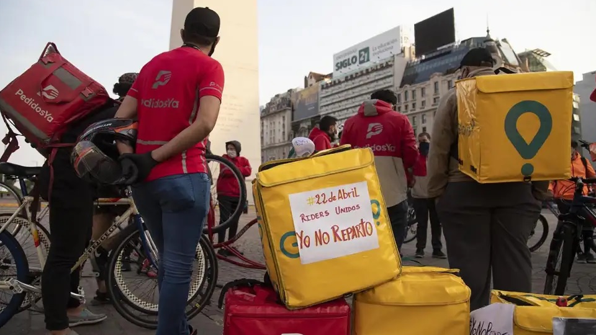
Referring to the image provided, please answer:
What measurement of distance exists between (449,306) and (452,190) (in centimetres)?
82

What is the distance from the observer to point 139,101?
7.63ft

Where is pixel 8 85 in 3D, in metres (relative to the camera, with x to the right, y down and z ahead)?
(-1.79, -0.50, 2.78)

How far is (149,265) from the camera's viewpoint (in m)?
3.31

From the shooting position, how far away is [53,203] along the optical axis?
2651 mm

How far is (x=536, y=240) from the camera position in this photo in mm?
7554

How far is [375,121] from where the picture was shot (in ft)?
13.8

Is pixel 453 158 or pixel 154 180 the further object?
pixel 453 158

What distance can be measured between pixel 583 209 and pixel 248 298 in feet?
8.88

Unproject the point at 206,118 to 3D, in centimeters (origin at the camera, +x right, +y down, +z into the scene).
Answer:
(-43, -23, 209)

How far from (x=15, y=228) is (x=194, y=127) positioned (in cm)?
198

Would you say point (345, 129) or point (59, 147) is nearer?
point (59, 147)

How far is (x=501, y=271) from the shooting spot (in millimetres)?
2540

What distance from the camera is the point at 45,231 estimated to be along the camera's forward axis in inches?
131

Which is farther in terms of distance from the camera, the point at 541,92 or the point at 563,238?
the point at 563,238

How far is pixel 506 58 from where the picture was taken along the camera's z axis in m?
65.4

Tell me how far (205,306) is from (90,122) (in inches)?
65.1

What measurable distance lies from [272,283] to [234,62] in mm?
16445

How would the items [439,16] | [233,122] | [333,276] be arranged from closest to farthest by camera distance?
[333,276] < [233,122] < [439,16]

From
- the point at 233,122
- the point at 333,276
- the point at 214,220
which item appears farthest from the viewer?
the point at 233,122

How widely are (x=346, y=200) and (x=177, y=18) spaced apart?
52.0 ft

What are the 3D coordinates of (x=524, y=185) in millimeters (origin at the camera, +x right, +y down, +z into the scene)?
(1267, 99, 2500)

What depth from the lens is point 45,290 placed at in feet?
8.59
